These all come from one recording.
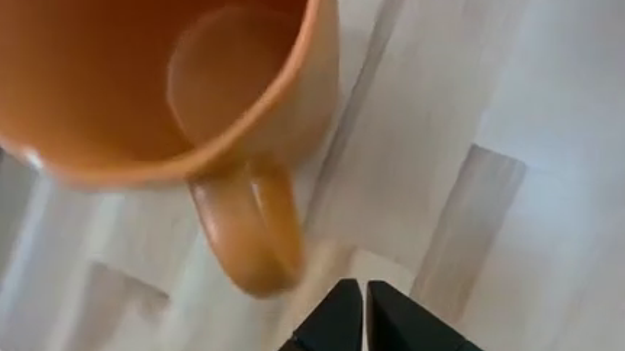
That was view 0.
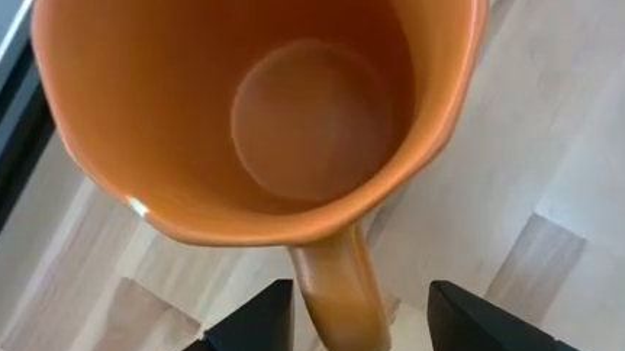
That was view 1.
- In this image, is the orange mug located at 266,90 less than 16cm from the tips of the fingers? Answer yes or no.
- yes
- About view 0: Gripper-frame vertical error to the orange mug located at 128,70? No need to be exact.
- You need 5cm up.
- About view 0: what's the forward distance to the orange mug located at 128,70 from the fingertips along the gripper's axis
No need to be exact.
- Estimated 8cm.
